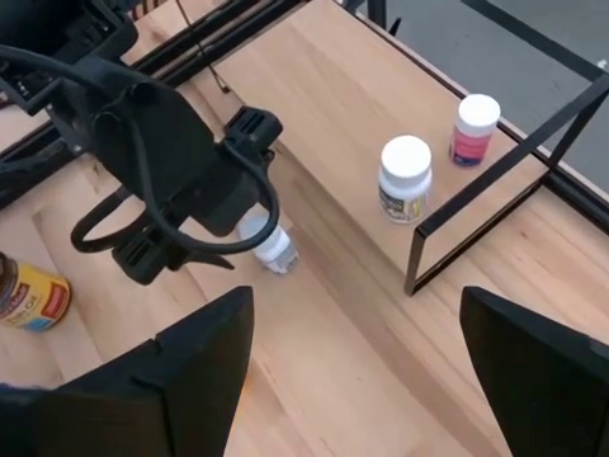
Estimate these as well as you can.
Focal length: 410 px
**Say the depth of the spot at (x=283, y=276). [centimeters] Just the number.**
48.7

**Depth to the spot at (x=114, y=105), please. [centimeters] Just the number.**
21.6

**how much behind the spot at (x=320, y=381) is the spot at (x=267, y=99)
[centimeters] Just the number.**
10.8

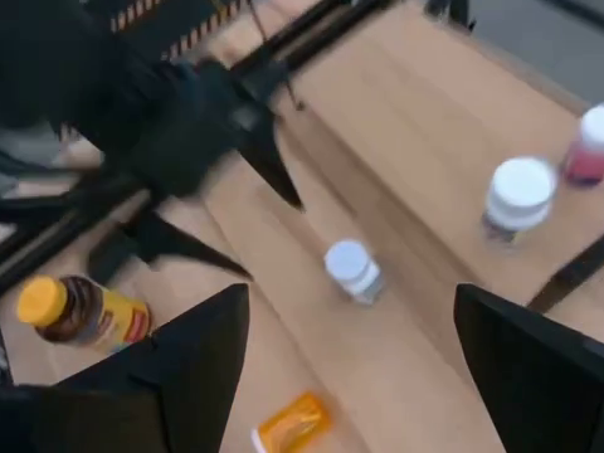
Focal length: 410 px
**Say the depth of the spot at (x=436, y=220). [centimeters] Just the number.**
41.1

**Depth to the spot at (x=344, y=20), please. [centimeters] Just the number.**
61.5

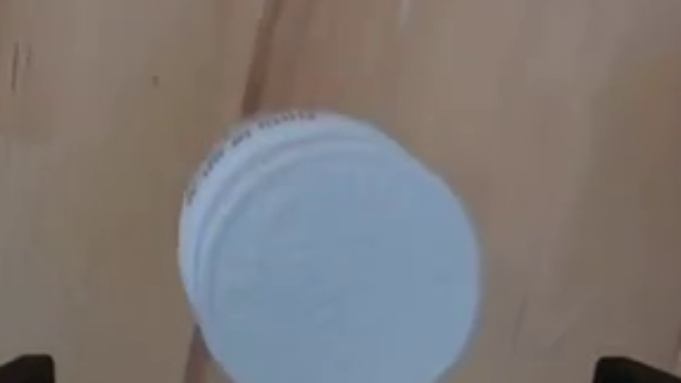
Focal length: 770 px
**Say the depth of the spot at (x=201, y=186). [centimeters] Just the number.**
13.7

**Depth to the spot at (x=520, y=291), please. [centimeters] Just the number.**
22.2

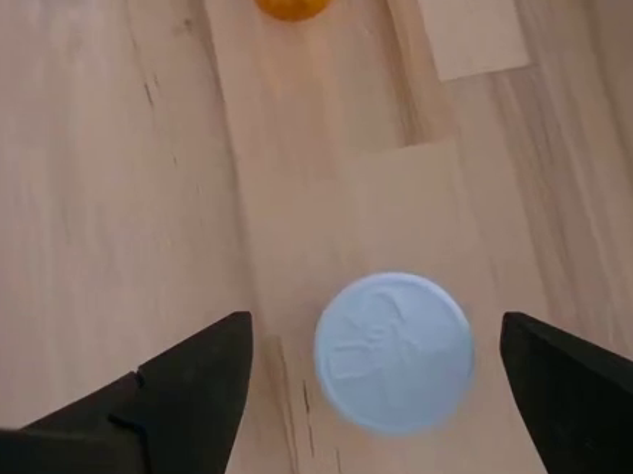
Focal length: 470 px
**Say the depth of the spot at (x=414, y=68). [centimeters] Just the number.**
20.5

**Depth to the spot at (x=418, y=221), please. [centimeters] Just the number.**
19.3

